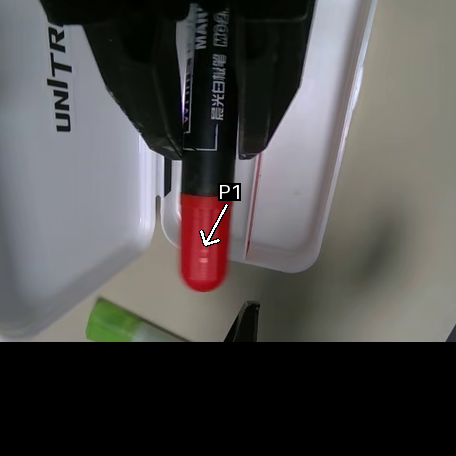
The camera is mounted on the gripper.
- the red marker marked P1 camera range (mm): 116
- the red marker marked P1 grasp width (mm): 17
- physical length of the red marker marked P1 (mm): 91
